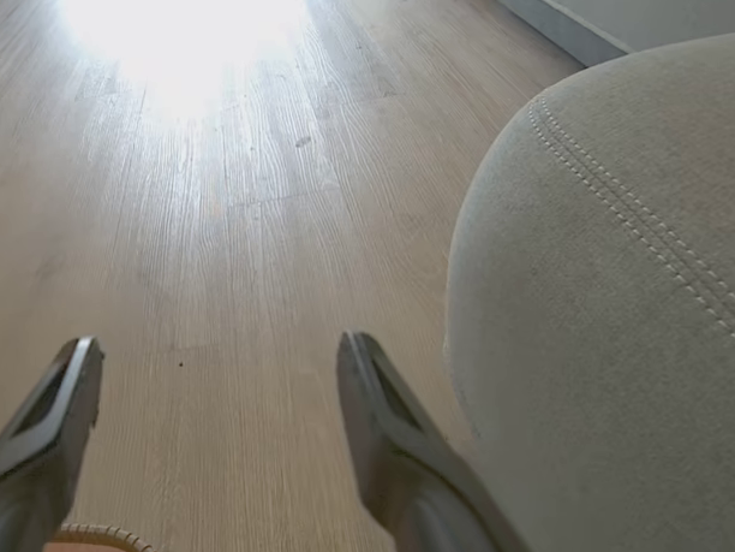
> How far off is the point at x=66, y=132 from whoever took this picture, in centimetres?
111.8 cm
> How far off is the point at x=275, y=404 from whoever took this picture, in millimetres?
614 mm
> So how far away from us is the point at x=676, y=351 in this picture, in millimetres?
249 mm
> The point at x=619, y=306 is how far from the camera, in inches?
10.9 in
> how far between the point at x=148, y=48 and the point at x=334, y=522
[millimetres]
1346 mm
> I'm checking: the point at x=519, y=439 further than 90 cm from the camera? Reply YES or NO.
NO
